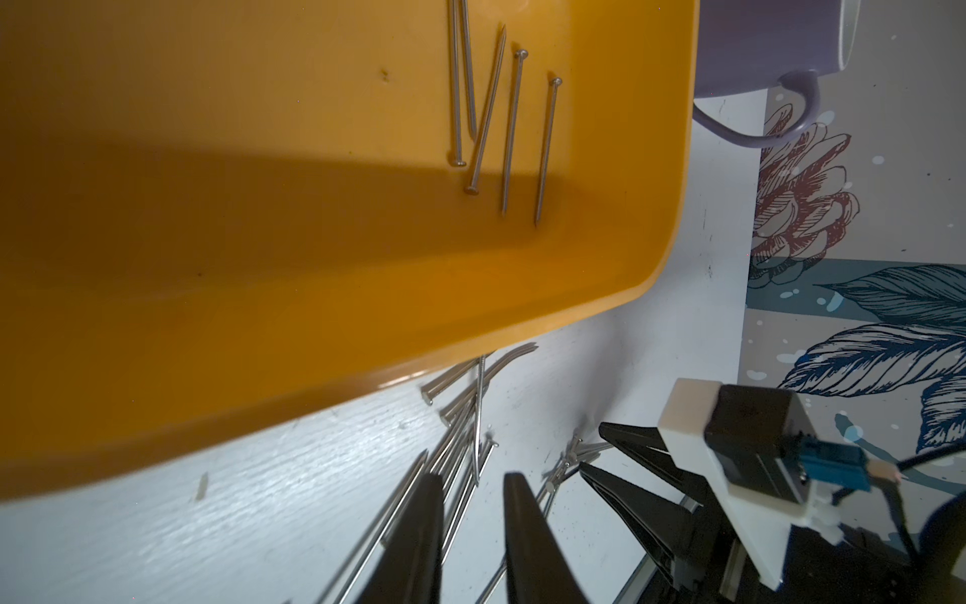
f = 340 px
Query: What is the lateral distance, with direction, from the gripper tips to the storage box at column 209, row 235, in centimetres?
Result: 7.8 centimeters left.
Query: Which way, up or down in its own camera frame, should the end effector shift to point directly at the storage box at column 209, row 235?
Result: Up.
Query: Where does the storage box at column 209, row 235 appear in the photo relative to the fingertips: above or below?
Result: Above.
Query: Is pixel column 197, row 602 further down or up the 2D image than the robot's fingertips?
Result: Down.
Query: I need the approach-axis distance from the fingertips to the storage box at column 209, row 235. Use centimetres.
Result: About 3.3 centimeters.
